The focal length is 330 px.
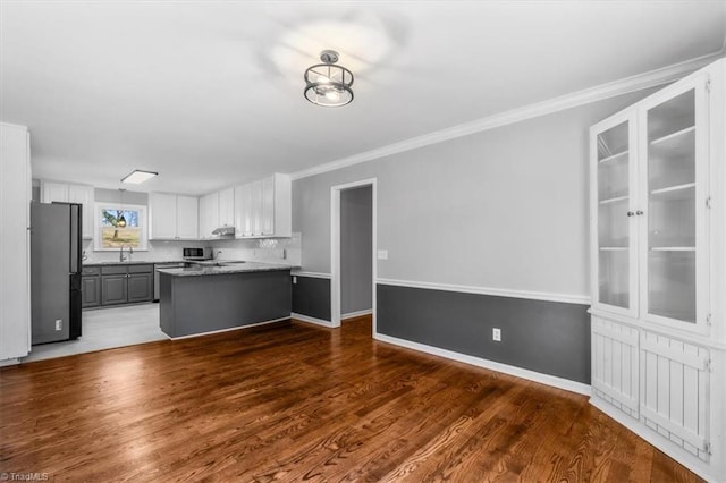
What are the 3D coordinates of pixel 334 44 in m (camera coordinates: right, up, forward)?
(-0.18, 1.24, 2.07)

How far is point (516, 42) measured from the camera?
2084 millimetres

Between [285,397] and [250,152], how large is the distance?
3.24 metres

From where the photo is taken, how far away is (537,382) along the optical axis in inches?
118

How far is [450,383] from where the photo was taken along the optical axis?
3.02 meters

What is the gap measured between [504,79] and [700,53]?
1228mm

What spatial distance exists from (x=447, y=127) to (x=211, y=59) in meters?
2.39

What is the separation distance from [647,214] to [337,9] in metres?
2.34

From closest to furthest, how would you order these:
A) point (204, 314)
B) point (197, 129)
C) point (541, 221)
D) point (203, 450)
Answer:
point (203, 450) < point (541, 221) < point (197, 129) < point (204, 314)

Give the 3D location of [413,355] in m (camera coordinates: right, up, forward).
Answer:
(0.59, -1.33, 3.82)

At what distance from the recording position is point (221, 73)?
8.00 ft

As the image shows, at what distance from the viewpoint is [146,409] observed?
2514 mm

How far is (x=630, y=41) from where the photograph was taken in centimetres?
208

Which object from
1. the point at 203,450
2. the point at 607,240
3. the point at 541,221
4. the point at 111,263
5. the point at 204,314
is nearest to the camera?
the point at 203,450

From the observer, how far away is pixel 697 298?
1884 mm

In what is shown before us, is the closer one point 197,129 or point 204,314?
point 197,129

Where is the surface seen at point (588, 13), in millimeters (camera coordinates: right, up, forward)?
(1252, 1271, 1824)

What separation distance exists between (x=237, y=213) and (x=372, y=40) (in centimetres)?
531

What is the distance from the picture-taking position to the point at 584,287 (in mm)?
2797

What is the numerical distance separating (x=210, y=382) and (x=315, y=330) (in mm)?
2018

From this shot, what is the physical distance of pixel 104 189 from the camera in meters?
7.06

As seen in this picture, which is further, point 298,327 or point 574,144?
point 298,327

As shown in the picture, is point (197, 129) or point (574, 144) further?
point (197, 129)
